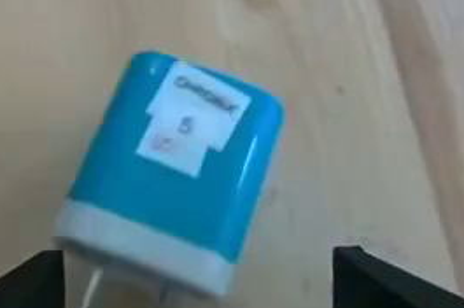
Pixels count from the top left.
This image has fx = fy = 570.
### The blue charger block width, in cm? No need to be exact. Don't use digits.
Three centimetres.

